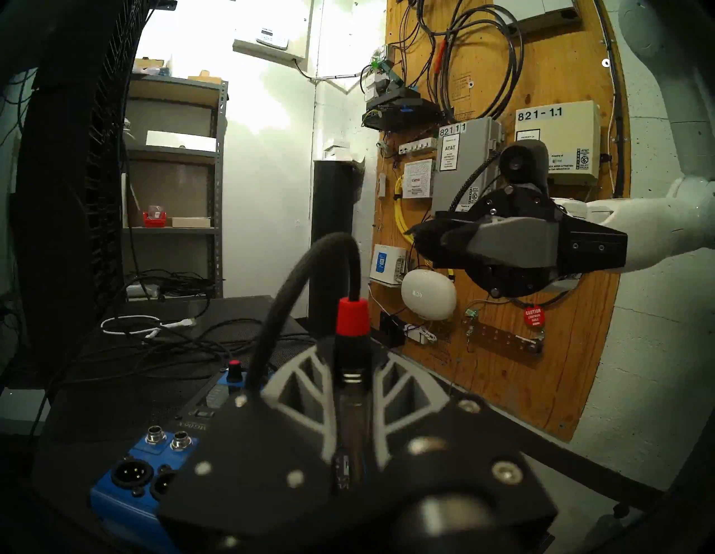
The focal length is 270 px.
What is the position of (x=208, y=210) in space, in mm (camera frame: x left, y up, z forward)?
(881, 384, 1553)

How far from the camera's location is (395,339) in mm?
1492

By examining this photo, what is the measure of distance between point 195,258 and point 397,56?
164.8cm

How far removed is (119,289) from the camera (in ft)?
1.881

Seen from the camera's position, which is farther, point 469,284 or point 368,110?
point 368,110

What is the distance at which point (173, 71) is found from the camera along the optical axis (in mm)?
1268

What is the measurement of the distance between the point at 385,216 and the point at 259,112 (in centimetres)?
104.6

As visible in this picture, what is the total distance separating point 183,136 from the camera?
1.196 m

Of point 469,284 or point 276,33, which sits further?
point 276,33

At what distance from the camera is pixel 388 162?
1.485m

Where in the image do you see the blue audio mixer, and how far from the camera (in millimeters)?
(147, 476), 107 millimeters

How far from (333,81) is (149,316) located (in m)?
1.966

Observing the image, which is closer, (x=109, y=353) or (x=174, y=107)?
(x=109, y=353)

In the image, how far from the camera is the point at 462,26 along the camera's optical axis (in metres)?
0.963

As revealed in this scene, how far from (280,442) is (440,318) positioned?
115.6cm

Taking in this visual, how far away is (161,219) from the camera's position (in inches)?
47.94

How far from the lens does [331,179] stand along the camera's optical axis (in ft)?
5.480

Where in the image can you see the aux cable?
(350, 329)

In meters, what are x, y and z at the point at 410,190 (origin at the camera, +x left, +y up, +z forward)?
(-0.264, 0.405, 1.291)
